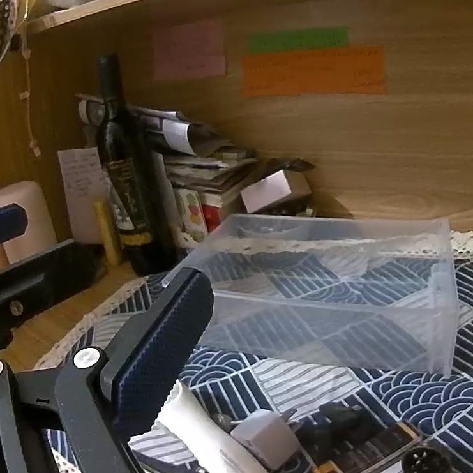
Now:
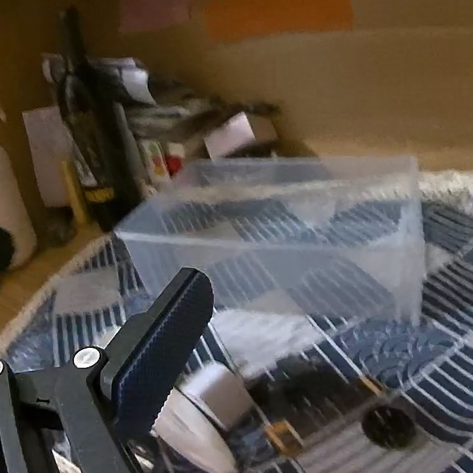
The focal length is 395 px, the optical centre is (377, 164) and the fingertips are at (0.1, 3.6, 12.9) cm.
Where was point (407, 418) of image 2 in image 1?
[441, 459]
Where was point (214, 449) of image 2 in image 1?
out of view
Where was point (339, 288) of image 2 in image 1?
[375, 341]
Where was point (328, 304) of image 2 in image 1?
[364, 356]
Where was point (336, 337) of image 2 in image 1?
[374, 387]
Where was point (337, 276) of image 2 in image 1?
[372, 329]
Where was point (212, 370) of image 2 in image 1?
[260, 416]
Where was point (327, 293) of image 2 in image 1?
[364, 346]
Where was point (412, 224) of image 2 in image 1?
[441, 281]
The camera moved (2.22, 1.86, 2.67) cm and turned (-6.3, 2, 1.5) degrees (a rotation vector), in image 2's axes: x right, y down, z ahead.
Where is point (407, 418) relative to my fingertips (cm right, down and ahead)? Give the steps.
Same point in image 1: (441, 459)
Lens distortion: too large to triangulate
Depth by eye ~ 20.5 cm
Right of the camera ~ 1.8 cm
Down from the camera ~ 15.5 cm
Offset = (right, down, depth) - fingertips = (1.8, 15.5, 20.5) - (0.1, 3.6, 12.9) = (1.7, 11.9, 7.6) cm
Between the fingers? no
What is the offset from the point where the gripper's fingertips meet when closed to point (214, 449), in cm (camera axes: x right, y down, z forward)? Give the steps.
Same point in image 1: out of view, so can't triangulate
Depth by eye ~ 16.8 cm
Right of the camera ~ -9.4 cm
Down from the camera ~ 16.3 cm
Offset = (right, down, depth) - fingertips = (-9.4, 16.3, 16.8) - (0.1, 3.6, 12.9) = (-9.5, 12.7, 3.9) cm
Between the fingers? no
